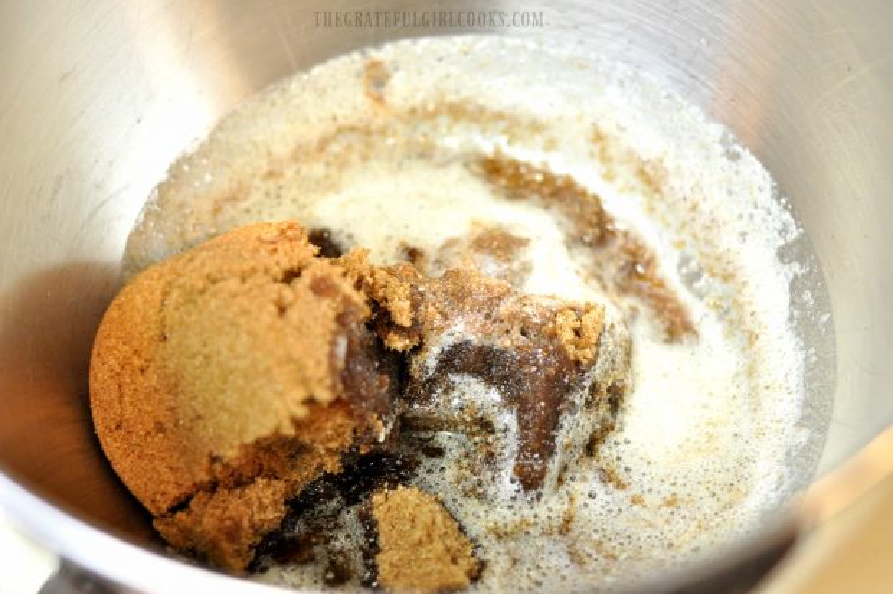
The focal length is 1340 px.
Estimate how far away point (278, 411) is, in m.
0.26
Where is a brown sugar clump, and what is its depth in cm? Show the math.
Location: (235, 385)
Endpoints: (163, 535), (304, 232)
Size in the image = sqrt((304 - 163)^2 + (535 - 232)^2) = 334 px
Real size: about 6.8 cm
Depth = focal length * real size / size in the image = 1340 * 6.8 / 334 = 27.3 cm
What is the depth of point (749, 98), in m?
0.33
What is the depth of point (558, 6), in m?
0.35
